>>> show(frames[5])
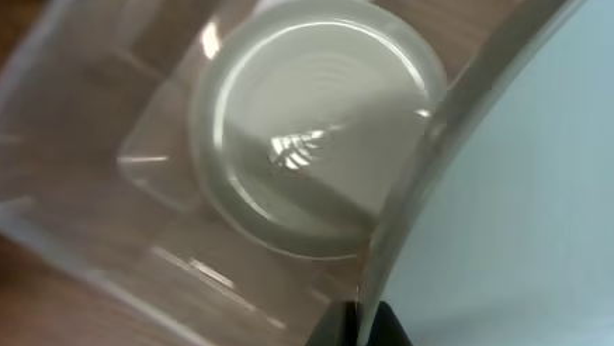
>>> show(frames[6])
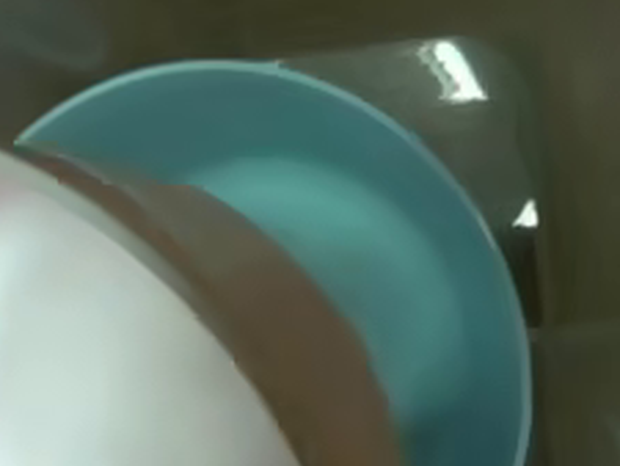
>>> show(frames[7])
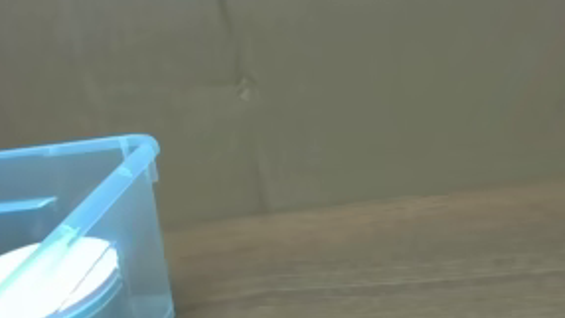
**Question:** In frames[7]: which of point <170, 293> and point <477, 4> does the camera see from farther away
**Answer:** point <477, 4>

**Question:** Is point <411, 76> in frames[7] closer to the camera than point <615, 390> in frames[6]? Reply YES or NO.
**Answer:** NO

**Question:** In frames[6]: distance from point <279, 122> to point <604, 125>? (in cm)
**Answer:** 9

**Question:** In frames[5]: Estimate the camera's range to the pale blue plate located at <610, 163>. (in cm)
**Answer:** 10

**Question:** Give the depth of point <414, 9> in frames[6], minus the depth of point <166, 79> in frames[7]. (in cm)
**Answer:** -39

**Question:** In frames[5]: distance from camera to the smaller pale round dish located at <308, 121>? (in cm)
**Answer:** 33

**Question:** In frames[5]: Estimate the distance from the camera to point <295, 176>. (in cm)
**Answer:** 33

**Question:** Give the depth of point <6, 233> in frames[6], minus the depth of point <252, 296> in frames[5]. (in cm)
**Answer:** -23

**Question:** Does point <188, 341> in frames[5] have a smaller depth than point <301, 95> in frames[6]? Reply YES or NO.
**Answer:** NO

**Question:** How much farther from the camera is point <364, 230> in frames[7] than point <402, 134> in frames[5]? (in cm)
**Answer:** 25

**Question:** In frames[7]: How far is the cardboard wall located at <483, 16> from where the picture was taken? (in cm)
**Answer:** 57

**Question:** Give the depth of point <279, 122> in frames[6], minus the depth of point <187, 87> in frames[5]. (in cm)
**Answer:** -19

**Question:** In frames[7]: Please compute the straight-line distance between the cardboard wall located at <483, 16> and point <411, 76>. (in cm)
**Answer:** 8

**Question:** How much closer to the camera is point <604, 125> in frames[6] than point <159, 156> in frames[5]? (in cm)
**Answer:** 14

